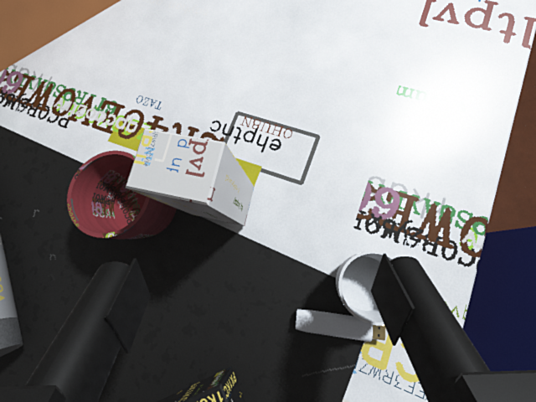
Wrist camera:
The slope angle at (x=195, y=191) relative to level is 0°.
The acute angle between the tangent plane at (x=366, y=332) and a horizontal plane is 1°.
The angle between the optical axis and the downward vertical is 13°.
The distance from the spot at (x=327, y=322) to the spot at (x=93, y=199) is 15cm.
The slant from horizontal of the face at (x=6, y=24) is 90°.
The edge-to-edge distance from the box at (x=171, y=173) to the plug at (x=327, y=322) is 6cm.
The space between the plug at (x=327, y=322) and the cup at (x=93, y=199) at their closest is 9cm.
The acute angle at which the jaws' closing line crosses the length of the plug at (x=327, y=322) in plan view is 8°.
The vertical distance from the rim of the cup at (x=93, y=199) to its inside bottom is 3cm.
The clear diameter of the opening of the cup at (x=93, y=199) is 4cm.
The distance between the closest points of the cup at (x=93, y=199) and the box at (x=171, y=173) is 1cm.
